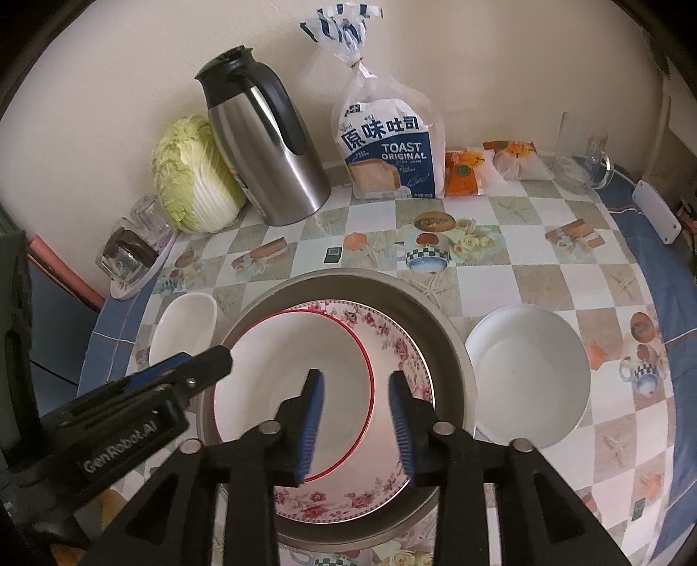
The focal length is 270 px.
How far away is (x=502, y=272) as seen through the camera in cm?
25.9

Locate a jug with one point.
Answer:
(266, 153)

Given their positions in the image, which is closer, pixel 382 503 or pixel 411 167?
pixel 382 503

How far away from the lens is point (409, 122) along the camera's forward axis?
241 mm

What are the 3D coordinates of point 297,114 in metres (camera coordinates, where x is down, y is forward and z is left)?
(-0.211, 0.234, 0.062)

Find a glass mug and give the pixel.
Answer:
(584,161)

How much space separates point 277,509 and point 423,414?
15.1 centimetres

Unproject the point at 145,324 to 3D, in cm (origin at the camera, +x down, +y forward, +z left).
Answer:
(3.1, 37.3, 37.4)

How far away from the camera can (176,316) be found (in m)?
0.286

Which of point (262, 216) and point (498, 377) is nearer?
point (498, 377)

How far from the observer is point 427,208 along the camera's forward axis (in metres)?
0.331

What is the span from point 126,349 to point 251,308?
347mm

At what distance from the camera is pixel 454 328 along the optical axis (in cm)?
18.3

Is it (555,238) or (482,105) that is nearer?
(555,238)

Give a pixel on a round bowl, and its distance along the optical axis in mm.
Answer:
(527, 375), 192 mm

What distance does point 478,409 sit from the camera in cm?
19.8

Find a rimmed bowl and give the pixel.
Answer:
(270, 375)

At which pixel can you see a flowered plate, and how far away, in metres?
(405, 348), 0.195 metres

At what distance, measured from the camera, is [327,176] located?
38.8 cm

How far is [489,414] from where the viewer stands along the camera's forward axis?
0.634 ft

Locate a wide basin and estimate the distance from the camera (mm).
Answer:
(458,362), 171 mm

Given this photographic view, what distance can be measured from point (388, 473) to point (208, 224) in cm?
43.5

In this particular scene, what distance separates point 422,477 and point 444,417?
10.6 cm
